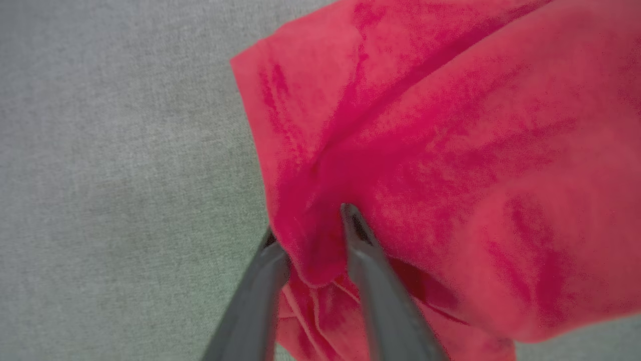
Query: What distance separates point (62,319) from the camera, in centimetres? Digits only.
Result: 15.3
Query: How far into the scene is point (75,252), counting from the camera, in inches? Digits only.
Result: 6.1
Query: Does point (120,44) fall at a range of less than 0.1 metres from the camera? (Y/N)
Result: N
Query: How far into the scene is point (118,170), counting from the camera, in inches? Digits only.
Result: 6.1
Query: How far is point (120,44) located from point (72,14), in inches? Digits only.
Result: 2.5
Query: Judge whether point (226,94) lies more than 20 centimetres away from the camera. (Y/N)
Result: N
